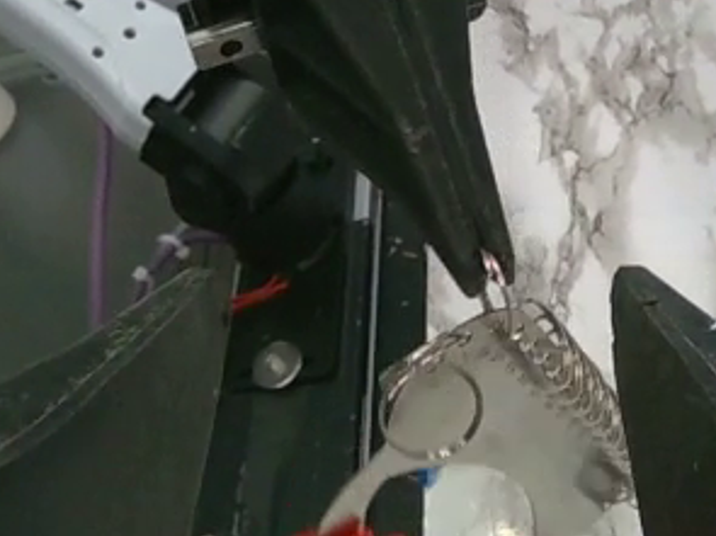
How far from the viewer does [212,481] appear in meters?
0.531

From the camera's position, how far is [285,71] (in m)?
0.235

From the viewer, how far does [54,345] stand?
642 millimetres

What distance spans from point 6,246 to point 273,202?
0.277 m

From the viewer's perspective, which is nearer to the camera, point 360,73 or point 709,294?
point 360,73

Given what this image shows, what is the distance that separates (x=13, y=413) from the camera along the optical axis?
0.313 feet

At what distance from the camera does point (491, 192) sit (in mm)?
199

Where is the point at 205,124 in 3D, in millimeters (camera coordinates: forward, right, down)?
(486, -77, -73)

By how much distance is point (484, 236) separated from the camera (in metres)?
0.200

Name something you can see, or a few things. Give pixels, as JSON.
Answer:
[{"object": "keyring", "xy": [476, 408]}]

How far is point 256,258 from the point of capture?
57.4cm

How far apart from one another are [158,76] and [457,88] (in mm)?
324

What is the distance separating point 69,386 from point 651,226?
0.452 metres

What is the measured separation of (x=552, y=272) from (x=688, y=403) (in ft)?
1.404

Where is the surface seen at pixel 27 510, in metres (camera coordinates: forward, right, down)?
(0.087, -0.028, 0.020)

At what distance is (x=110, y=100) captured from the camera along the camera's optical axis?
19.11 inches

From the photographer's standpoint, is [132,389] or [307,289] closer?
[132,389]

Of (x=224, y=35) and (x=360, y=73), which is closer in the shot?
(x=360, y=73)
